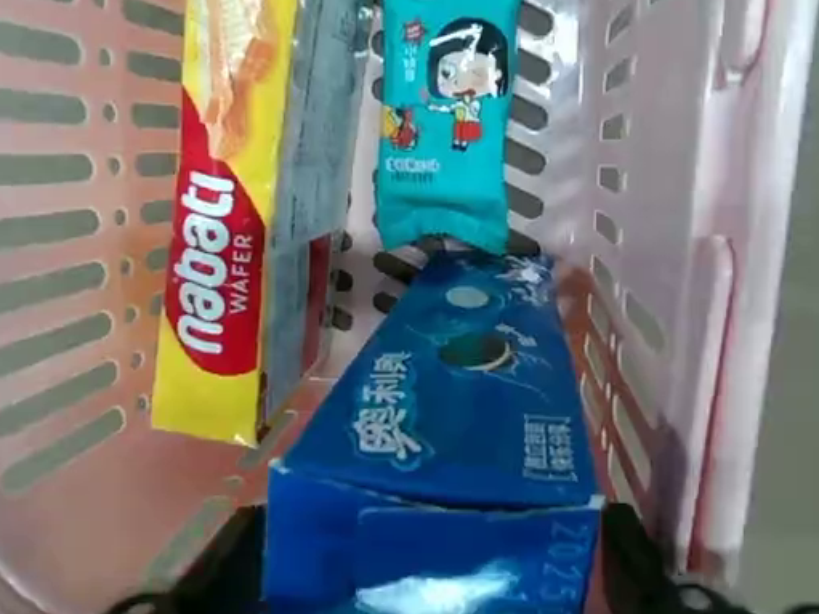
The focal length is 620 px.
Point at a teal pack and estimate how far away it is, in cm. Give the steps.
Pixel: (446, 148)
Edges: (382, 81), (513, 81)
Size in pixels = 513 - 382 = 131 px
True size ≈ 4.7 cm
Distance = focal length * true size / size in pixels = 620 * 4.7 / 131 = 22.2 cm
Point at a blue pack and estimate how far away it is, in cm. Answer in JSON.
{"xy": [423, 598], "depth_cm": 10.2}
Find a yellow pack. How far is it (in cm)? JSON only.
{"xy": [218, 254], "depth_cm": 18.0}
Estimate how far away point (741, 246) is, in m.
0.114
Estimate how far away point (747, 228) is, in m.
0.113
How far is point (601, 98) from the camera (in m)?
0.231
